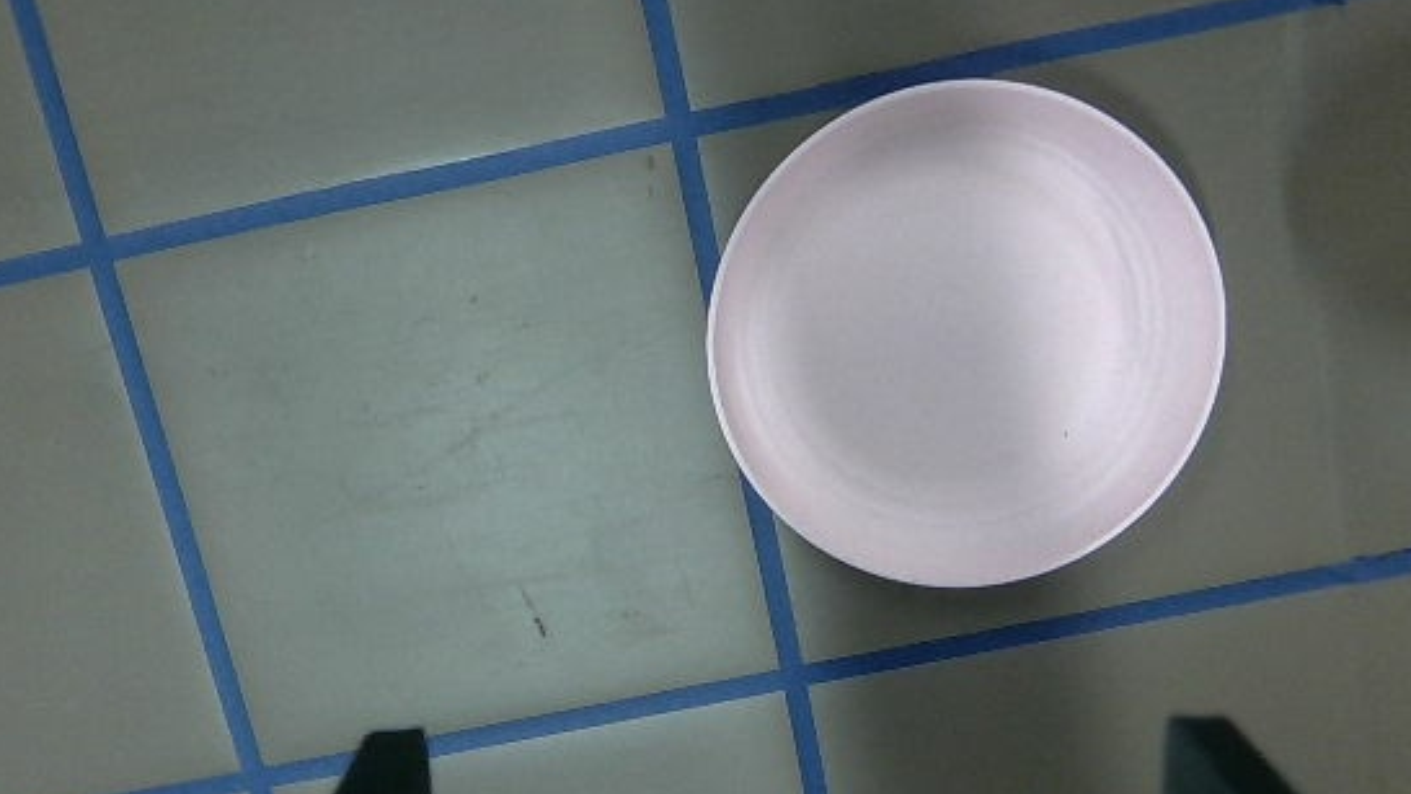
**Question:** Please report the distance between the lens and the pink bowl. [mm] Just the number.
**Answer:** 484

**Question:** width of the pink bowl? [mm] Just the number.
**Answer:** 199

